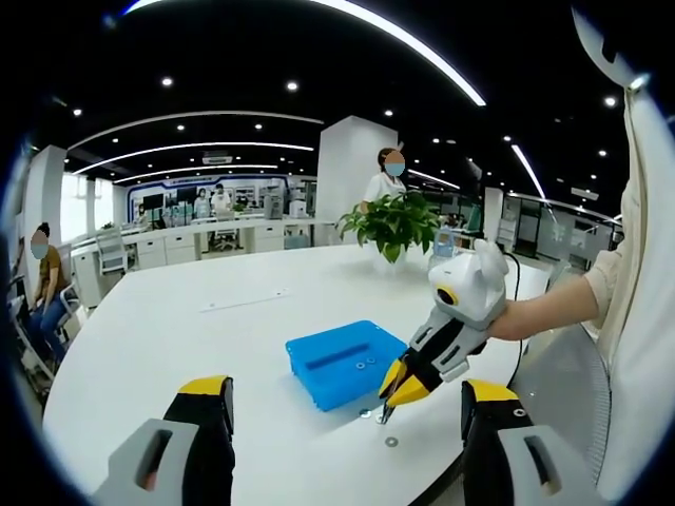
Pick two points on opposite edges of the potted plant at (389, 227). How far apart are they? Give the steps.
Actual size ~ 32.1 cm
Edges: (357, 238), (435, 213)
Size in the image = sqrt((435 - 357)**2 + (238 - 213)**2) = 82 px
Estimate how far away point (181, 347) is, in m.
0.331
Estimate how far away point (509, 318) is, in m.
0.194
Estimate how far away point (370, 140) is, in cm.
299.3
